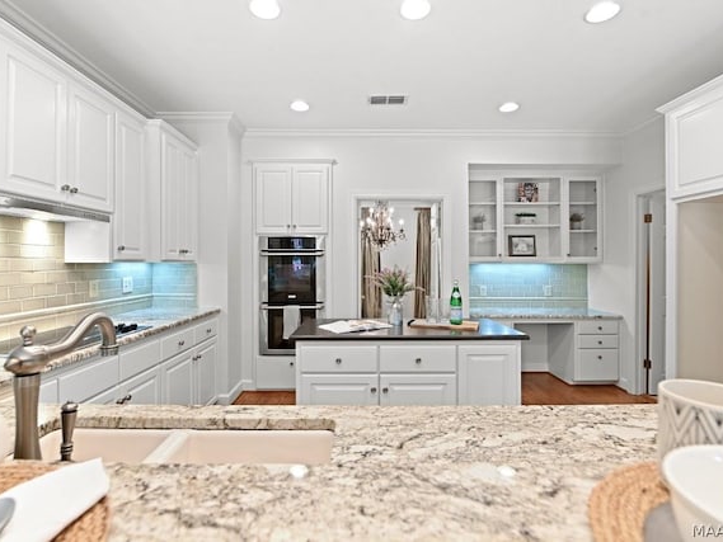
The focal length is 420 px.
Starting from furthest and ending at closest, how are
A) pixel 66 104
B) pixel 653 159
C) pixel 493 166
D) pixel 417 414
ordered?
pixel 493 166
pixel 653 159
pixel 66 104
pixel 417 414

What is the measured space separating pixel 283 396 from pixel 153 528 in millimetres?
3782

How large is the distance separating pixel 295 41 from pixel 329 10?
398mm

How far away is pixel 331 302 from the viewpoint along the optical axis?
4.38 metres

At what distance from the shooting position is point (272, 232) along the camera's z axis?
14.1ft

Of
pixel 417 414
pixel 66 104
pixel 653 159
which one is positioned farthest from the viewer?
pixel 653 159

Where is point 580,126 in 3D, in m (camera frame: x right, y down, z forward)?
(2.21, -1.46, 4.18)

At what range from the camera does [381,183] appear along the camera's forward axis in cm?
439

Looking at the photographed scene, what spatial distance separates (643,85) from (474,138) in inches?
60.4

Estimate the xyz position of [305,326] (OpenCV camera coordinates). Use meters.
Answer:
(-0.41, 0.41, 3.07)

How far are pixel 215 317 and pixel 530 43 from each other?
129 inches

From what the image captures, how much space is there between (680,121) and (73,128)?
3.72 metres

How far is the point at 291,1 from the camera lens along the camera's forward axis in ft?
7.38

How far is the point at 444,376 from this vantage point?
8.92ft

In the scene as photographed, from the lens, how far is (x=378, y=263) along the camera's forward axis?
4.46 m

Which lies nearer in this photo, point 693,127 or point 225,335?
point 693,127

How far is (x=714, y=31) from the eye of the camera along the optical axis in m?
2.47

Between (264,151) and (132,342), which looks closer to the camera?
(132,342)

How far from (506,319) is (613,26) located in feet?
9.03

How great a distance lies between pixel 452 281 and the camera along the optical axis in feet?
14.5

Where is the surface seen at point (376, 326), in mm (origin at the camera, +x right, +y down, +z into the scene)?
(110, 400, 2985)

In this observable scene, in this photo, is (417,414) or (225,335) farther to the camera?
(225,335)

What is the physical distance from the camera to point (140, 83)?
327 centimetres
